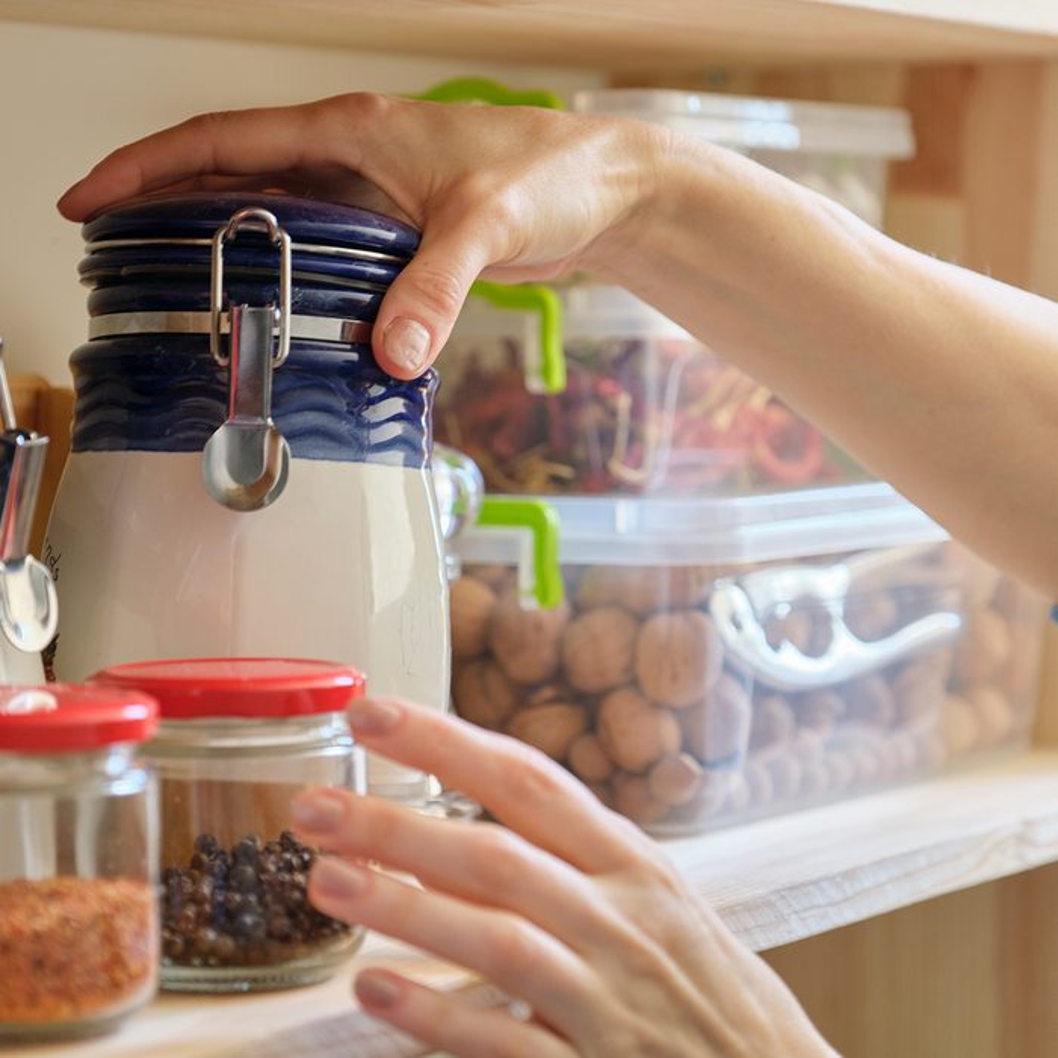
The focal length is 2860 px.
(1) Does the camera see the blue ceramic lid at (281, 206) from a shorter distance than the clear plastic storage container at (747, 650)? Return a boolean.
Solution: true
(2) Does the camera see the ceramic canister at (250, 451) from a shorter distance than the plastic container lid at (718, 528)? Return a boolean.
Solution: true
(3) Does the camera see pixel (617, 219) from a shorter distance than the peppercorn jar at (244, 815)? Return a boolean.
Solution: false
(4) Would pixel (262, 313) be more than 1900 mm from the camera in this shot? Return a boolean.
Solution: false
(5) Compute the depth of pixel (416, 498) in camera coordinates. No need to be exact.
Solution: The distance between the lens and pixel (416, 498) is 92 cm.
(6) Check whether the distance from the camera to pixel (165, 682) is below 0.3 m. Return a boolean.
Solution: false
